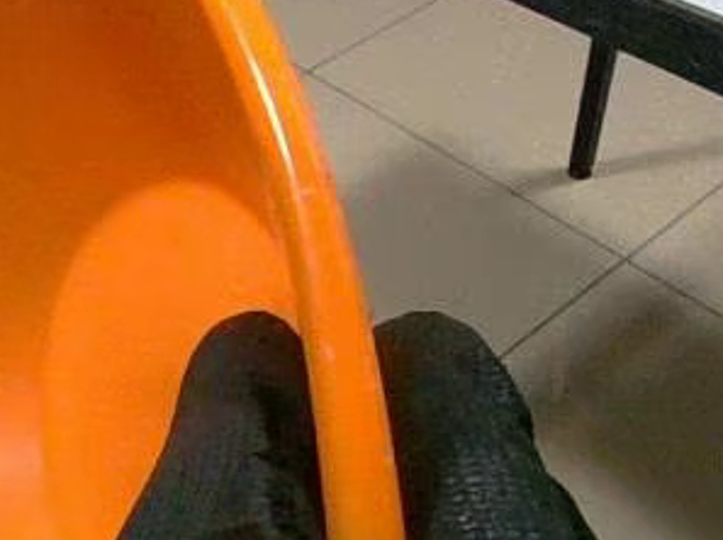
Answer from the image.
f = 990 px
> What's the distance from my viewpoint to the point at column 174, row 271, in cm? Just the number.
13.5
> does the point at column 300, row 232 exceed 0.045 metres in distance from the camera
yes
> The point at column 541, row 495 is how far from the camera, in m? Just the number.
0.067
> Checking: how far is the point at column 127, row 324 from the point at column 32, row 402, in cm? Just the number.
3.8
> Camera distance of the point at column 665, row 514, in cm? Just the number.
89.6
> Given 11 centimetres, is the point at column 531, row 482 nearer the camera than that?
yes
